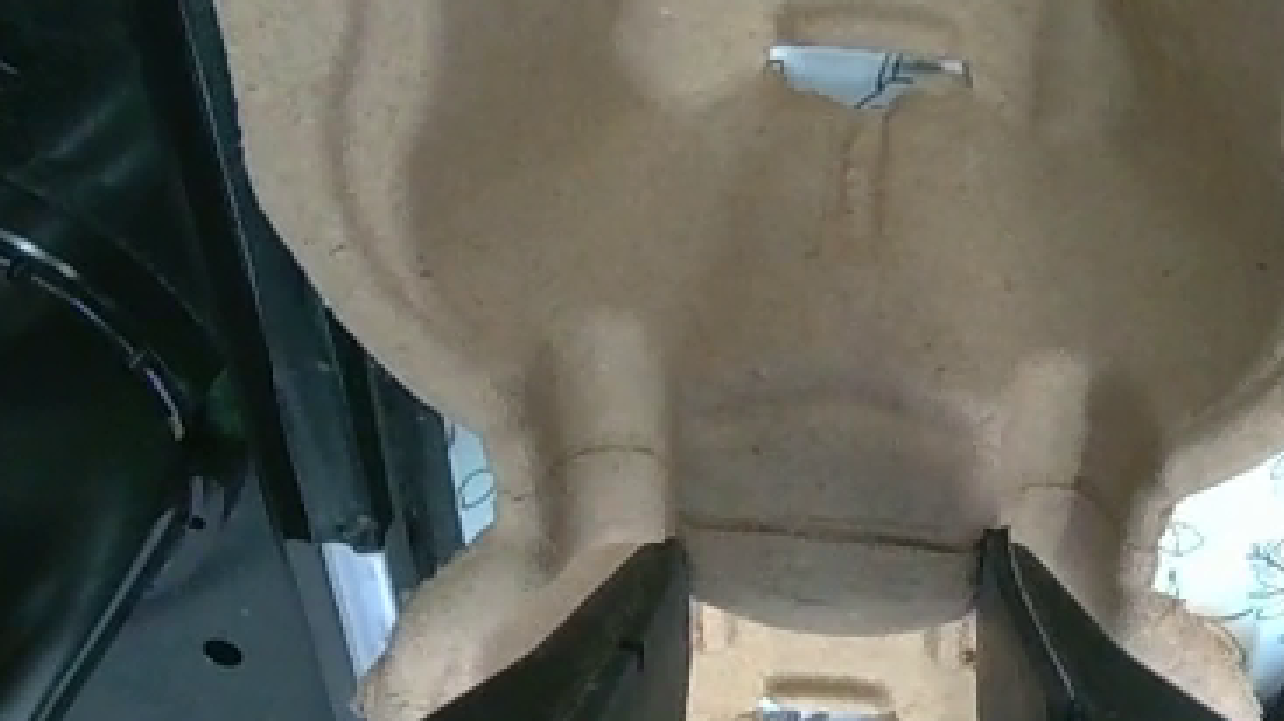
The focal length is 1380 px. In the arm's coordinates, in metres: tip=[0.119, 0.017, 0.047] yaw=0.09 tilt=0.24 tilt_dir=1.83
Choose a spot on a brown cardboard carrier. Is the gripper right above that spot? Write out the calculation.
Brown cardboard carrier: at (732, 313)
Where the gripper would land: (835, 566)
Error right in the image ≈ -0.010 m
Error up in the image ≈ 0.030 m
Image right, in the arm's axes = (cos(yaw), sin(yaw)) = (cos(0.09), sin(0.09)) = (0.996, 0.090)
Image up, in the arm's axes = (-sin(yaw), cos(yaw)) = (-0.090, 0.996)
Move = error right × image right + error up × image up = -0.010 × (0.996, 0.090) + 0.030 × (-0.090, 0.996) = (-0.013, 0.029) m
New position = tip + move = (0.119, 0.017) + (-0.013, 0.029) = (0.106, 0.046) m
Distance to move = √((-0.013)² + 0.029²) = 0.032 m
Lined up (within 0.02 m)? 0.032 ≥ 0.02, so no
